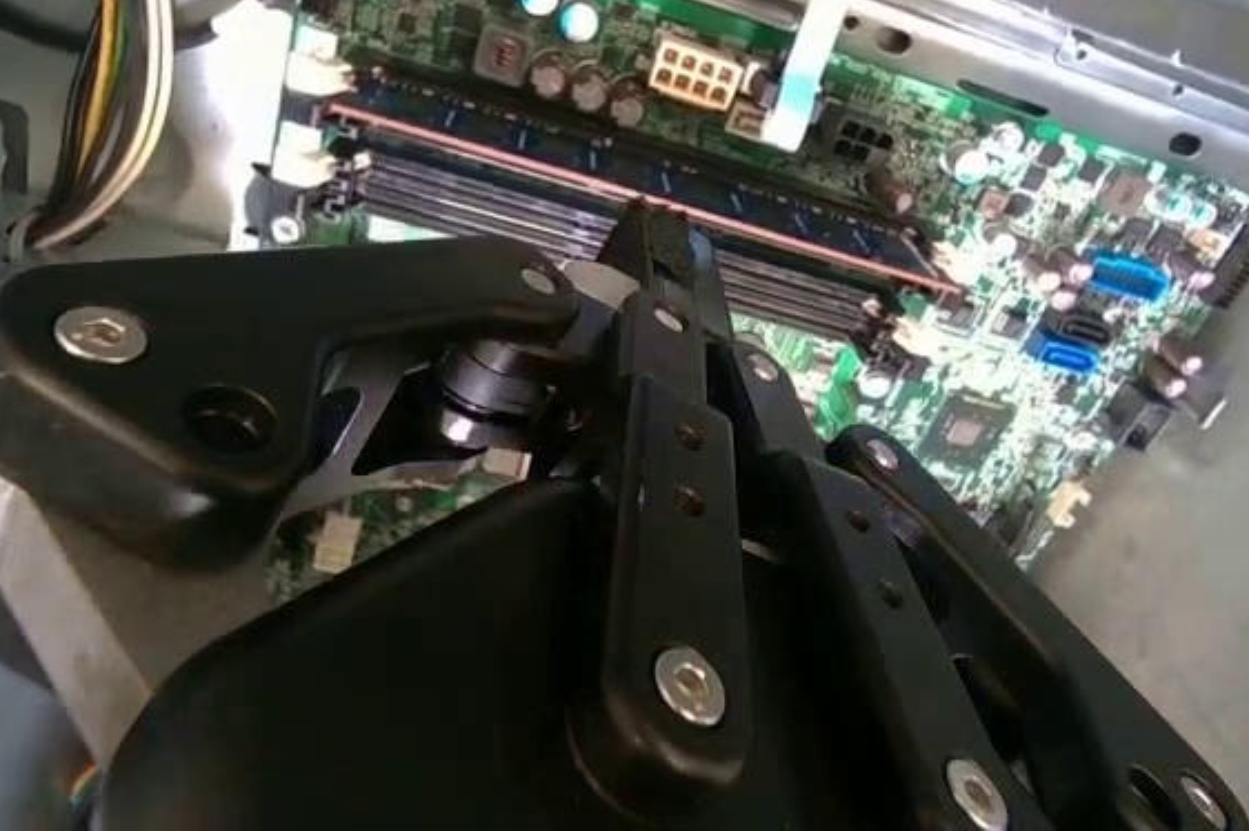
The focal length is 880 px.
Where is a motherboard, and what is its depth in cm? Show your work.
Position in the image: (1076, 287)
Endpoints: (297, 29), (1220, 407)
Apparent size = √((1220 − 297)² + (407 − 29)²) = 997 px
Actual size ≈ 24.7 cm
Depth = focal length × actual size / apparent size = 880 × 24.7 / 997 = 21.8 cm
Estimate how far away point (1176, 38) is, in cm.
14.5
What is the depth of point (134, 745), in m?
0.051
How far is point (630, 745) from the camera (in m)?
0.058
